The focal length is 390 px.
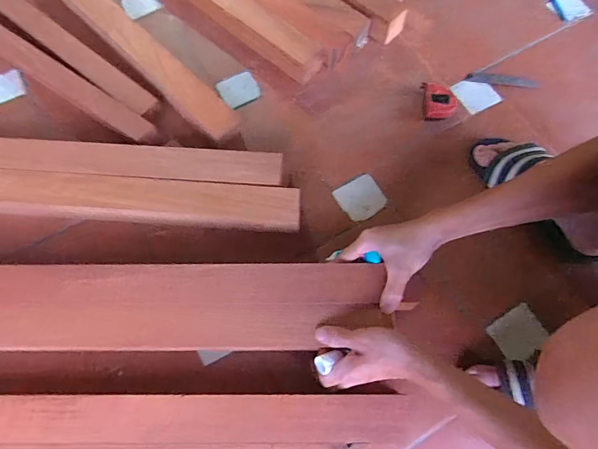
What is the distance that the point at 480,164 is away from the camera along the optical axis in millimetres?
651

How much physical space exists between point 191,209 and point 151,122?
0.606 ft

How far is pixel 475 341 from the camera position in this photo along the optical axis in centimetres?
57.9

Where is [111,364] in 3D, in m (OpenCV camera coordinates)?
(-0.263, 0.197, 0.555)

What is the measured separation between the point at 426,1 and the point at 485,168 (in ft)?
1.28

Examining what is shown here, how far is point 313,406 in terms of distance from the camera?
1.626ft

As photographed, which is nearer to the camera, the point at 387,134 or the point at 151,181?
the point at 151,181

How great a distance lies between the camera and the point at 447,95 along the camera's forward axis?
2.273 ft

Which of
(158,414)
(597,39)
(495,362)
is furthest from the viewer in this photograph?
(597,39)

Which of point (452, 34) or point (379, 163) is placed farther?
point (452, 34)

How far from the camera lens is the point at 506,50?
30.28 inches

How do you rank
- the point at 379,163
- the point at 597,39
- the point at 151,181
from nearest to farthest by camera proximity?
the point at 151,181 → the point at 379,163 → the point at 597,39

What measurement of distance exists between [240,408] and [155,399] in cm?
10.8

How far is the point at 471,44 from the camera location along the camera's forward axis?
0.78 meters

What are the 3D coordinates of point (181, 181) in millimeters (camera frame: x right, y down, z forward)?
(-181, -66, 607)

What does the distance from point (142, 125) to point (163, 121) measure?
3.4 cm

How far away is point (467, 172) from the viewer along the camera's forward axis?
0.67 meters

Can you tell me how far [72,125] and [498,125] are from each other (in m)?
0.77

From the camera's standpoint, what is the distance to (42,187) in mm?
604

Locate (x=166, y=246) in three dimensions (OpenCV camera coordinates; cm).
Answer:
(-21.0, 3.4, 62.5)

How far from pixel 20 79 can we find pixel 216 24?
37.9 centimetres

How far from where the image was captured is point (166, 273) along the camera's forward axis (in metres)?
0.54

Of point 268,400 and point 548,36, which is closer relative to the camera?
point 268,400
